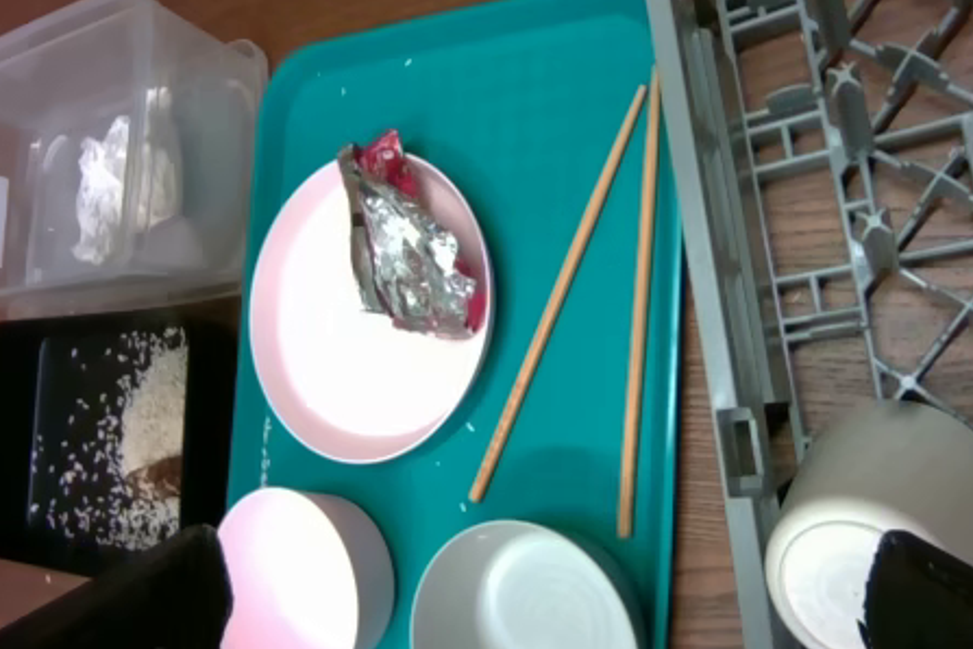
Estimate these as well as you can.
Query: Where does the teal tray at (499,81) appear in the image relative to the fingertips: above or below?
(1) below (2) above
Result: (2)
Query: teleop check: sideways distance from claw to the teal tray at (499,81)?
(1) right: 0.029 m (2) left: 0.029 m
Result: (2)
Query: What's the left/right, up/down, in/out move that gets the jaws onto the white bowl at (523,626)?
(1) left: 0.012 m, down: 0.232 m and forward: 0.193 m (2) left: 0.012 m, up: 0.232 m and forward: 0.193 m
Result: (1)
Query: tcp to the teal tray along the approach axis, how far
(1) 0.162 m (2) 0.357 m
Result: (2)
